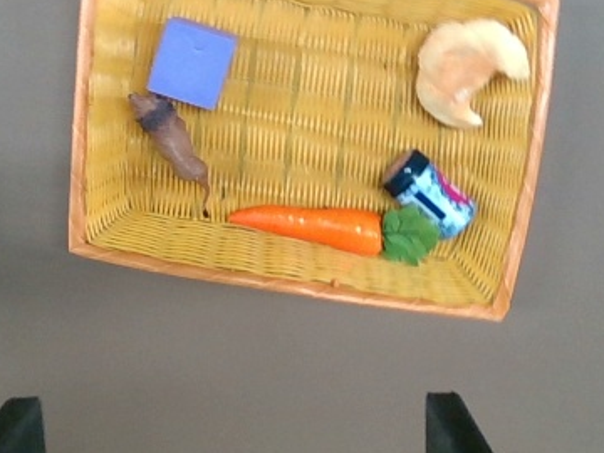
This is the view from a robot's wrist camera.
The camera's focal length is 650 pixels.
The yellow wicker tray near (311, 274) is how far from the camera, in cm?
58.6 cm
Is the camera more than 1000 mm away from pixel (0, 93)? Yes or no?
No
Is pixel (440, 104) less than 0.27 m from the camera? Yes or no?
No
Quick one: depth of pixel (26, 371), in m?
0.657 m
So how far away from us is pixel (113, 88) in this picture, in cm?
55.8 cm
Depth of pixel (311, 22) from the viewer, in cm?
57.7 cm
